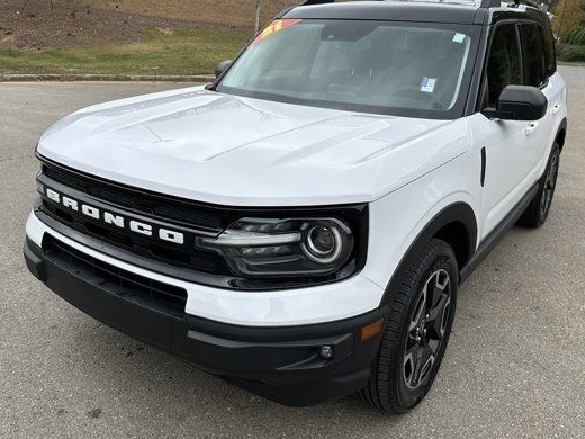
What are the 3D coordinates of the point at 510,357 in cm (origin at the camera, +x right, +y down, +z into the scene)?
(120, 76, 298)

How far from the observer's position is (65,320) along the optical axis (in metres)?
3.20

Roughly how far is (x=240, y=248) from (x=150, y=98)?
5.78 ft

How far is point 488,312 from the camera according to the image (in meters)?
3.46

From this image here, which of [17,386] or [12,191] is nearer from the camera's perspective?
[17,386]

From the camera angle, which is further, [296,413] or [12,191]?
[12,191]

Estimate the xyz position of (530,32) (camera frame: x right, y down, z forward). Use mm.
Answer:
(1753, -1380, 3920)

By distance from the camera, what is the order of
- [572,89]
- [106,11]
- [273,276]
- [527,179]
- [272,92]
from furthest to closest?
[106,11] > [572,89] > [527,179] > [272,92] > [273,276]

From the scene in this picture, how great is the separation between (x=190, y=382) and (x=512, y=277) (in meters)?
2.49

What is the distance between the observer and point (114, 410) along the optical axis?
252cm

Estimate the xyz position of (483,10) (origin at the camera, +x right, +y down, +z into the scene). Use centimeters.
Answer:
(109, -119, 304)

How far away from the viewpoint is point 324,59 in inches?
129

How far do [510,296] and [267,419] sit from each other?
79.8 inches

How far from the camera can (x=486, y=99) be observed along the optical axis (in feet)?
9.53

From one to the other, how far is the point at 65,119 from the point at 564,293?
3.33 metres

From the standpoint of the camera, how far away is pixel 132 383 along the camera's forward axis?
2.69 metres

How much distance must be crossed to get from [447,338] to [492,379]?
13.0 inches

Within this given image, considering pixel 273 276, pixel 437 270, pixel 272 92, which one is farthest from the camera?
pixel 272 92

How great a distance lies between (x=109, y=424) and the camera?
243 cm

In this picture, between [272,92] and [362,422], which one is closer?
[362,422]

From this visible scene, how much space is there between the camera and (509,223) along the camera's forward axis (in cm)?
355

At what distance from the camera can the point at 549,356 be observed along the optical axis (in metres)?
3.00

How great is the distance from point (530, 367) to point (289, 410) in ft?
4.38
